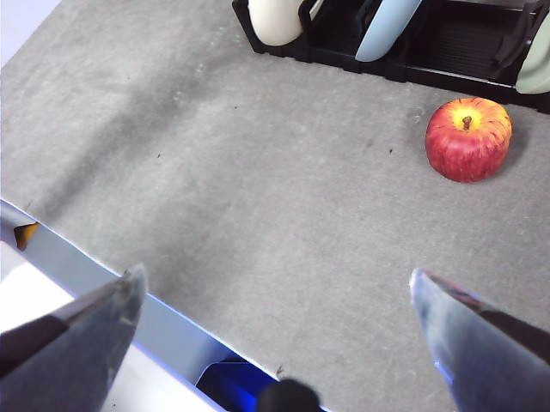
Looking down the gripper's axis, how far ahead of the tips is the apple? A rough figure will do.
The fingertips would draw even with the apple after a forward move of 21 centimetres.
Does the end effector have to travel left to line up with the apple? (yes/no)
No
